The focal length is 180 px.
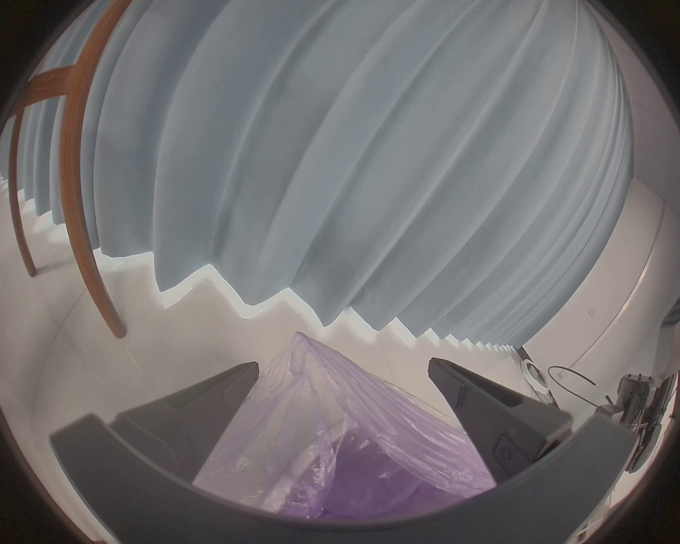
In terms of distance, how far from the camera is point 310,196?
319 millimetres

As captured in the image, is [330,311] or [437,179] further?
[330,311]

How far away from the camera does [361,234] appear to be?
0.37m

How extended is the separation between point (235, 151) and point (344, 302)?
0.39m

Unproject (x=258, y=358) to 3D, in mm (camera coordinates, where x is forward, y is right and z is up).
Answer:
(347, -173, -183)

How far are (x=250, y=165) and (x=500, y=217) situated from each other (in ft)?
2.07

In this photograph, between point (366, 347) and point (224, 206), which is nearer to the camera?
point (224, 206)

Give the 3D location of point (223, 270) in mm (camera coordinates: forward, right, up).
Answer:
(392, -277, 5)

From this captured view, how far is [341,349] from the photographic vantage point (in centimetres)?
49.6

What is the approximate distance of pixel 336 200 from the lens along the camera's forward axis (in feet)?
1.19

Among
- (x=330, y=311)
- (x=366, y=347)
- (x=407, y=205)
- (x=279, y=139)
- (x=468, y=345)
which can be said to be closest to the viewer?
(x=279, y=139)

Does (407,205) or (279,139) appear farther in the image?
(407,205)

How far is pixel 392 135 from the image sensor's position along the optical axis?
28.4 cm

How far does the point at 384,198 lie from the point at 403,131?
135 millimetres

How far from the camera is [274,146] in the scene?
258 millimetres

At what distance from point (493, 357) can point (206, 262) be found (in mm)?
1592

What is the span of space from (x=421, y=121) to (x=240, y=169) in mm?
345

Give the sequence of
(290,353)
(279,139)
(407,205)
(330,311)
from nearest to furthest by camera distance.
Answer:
(279,139)
(407,205)
(290,353)
(330,311)

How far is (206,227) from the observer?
32.4 cm

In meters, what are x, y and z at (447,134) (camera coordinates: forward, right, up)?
(0.244, 0.189, 0.244)

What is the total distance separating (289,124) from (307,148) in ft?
0.18

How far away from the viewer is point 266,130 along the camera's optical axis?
9.87 inches

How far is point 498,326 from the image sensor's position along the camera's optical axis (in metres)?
0.85
